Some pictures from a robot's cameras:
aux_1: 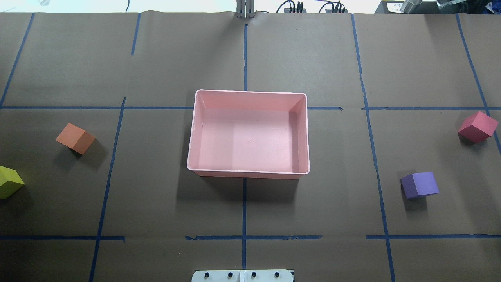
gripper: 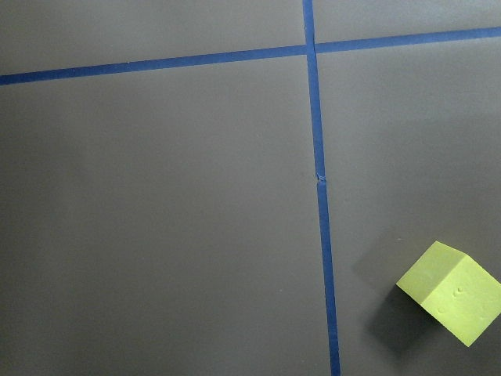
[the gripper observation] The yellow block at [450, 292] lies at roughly 32 cm from the camera.
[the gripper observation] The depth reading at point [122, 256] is 39 cm.
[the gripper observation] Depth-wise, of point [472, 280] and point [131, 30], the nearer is point [472, 280].
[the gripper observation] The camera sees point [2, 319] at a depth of 40 cm.
